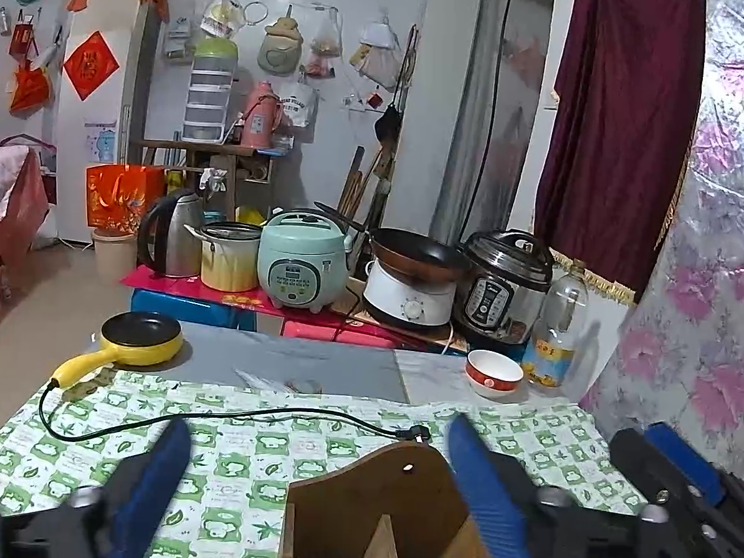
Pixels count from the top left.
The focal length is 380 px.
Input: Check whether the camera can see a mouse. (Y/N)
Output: N
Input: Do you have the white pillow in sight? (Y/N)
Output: N
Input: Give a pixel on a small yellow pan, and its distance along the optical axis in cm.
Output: [139, 338], 60 cm
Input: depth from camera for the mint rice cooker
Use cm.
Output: 81 cm
